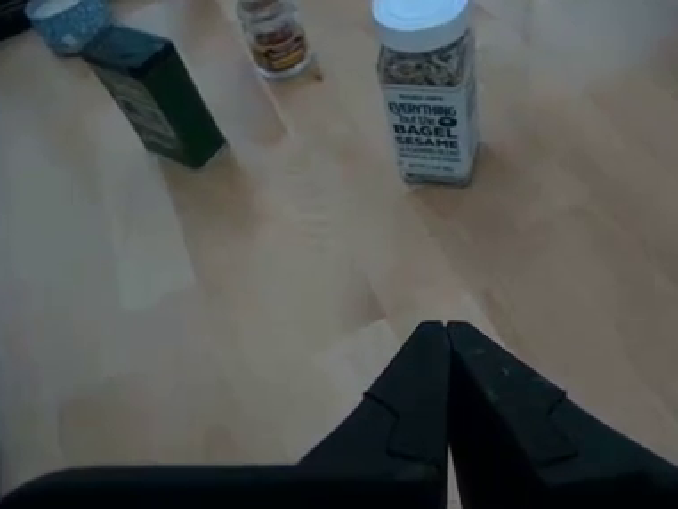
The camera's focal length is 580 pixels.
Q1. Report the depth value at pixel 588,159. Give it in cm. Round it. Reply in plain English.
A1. Depth: 32 centimeters.

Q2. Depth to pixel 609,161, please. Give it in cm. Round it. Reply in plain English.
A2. I'd say 31 centimeters.

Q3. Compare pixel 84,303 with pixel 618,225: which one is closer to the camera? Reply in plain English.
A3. I'd say pixel 618,225.

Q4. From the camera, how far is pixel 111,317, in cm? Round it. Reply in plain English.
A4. Around 34 centimeters.

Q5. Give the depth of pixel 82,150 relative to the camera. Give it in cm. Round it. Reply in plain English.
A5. Roughly 44 centimeters from the viewpoint.

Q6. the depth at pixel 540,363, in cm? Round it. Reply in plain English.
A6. Roughly 26 centimeters from the viewpoint.

